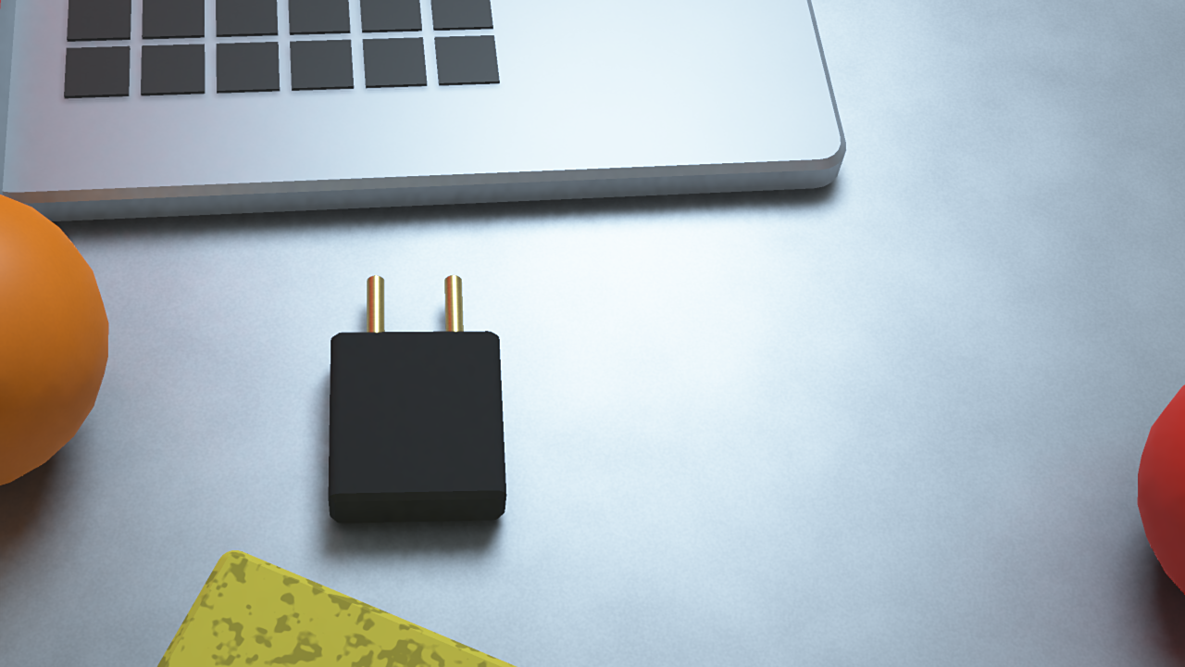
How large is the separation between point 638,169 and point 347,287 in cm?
8.0

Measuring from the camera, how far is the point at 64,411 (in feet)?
1.210

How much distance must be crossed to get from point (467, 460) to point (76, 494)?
0.090 meters

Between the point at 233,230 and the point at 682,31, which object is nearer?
the point at 233,230

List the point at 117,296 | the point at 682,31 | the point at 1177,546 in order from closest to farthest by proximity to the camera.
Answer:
1. the point at 1177,546
2. the point at 117,296
3. the point at 682,31

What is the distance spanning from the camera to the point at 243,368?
418mm

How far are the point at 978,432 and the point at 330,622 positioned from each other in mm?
172

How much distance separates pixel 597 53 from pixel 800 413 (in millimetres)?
114

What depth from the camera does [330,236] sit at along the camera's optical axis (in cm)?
44.0

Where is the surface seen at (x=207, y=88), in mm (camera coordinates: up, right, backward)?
(63, -99, -447)

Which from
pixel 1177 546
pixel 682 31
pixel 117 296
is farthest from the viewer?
pixel 682 31

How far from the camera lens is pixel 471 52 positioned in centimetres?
46.0

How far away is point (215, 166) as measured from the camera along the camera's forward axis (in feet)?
1.424

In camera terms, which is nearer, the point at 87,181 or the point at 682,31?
the point at 87,181

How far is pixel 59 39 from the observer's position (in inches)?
17.76

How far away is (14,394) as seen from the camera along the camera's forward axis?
0.356 metres

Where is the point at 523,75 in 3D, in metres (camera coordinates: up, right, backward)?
(0.068, -0.018, -0.459)

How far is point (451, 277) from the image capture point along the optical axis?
1.399ft

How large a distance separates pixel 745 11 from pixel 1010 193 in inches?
3.44

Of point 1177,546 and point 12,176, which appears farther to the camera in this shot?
point 12,176

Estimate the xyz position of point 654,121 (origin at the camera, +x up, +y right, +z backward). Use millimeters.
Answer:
(55, 16, -454)

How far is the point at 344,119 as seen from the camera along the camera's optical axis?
445mm

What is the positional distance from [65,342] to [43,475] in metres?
0.049
